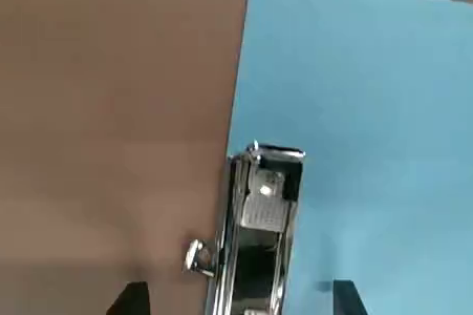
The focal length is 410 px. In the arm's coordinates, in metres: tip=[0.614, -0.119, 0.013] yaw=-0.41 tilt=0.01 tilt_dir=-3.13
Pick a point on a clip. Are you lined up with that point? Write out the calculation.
Clip: pixel (256, 263)
Going straight down, the gripper lands at: (244, 289)
Gap right in the image ≈ 0.005 m
Gap up in the image ≈ 0.010 m
Image right, in the arm's axes = (cos(yaw), sin(yaw)) = (cos(-0.41), sin(-0.41)) = (0.917, -0.399)
Image up, in the arm's axes = (-sin(yaw), cos(yaw)) = (0.399, 0.917)
Move = gap right × image right + gap up × image up = 0.005 × (0.917, -0.399) + 0.010 × (0.399, 0.917) = (0.009, 0.007) m
New position = tip + move = (0.614, -0.119) + (0.009, 0.007) = (0.623, -0.112) m
Length of the move = √(0.009² + 0.007²) = 0.011 m
Lined up (within 0.02 m)? 0.011 < 0.02, so yes
